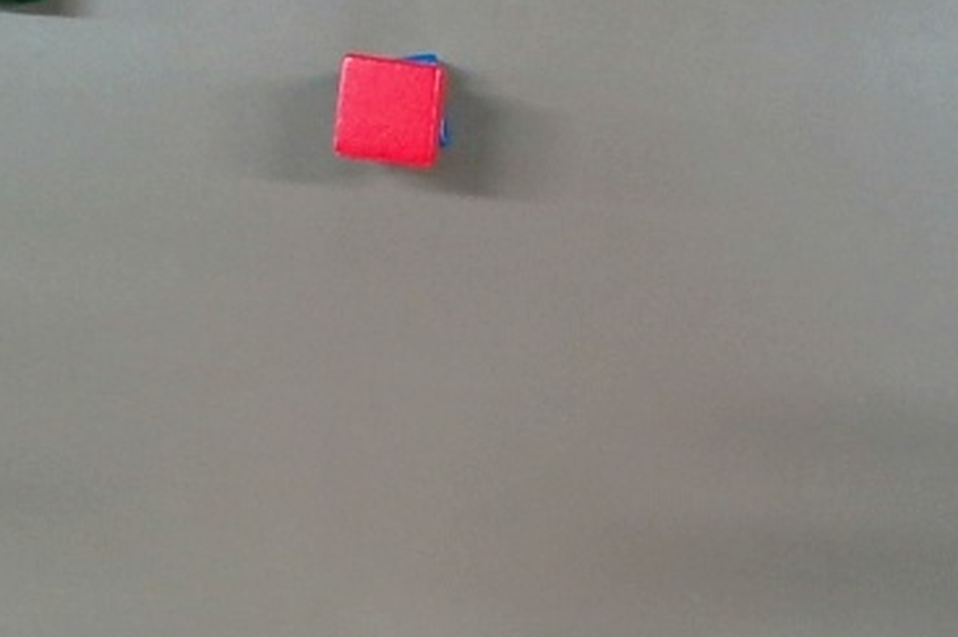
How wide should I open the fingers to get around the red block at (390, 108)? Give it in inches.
2.1
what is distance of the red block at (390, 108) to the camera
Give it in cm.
49.4
